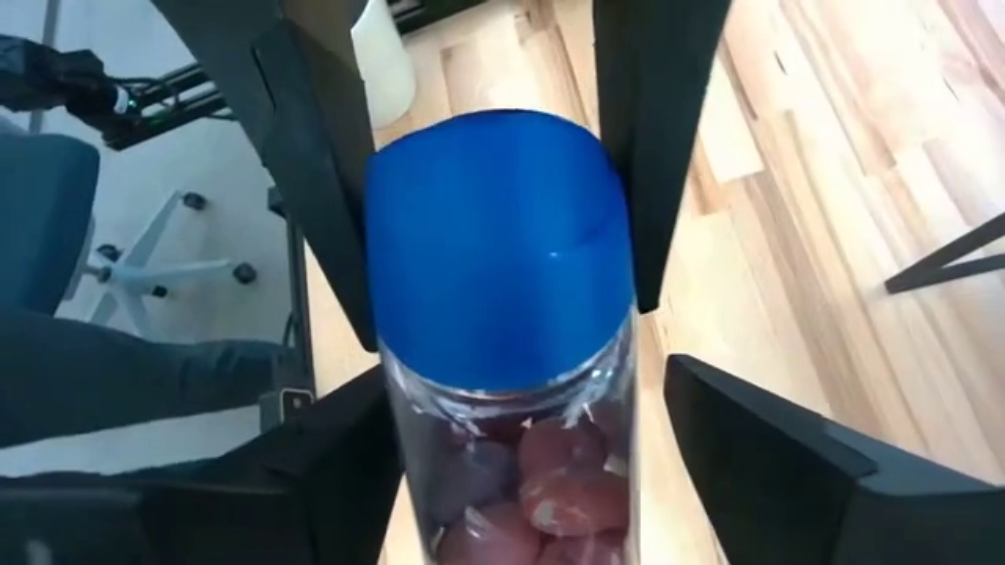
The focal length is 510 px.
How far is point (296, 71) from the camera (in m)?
0.070
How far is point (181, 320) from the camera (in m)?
1.680
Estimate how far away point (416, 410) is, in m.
0.067
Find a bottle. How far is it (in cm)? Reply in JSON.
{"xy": [500, 248], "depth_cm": 5.9}
